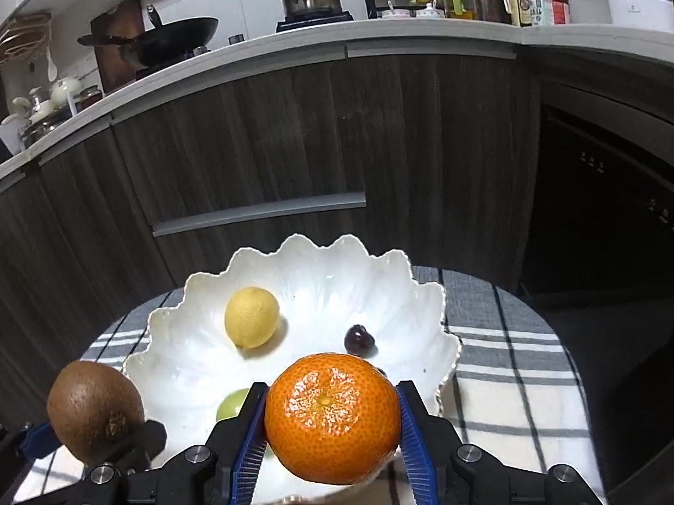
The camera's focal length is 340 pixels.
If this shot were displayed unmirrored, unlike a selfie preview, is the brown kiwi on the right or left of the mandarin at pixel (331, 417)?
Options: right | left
left
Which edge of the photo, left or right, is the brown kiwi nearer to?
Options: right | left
left
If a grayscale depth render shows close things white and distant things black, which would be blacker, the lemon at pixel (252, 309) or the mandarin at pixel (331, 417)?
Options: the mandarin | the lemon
the lemon
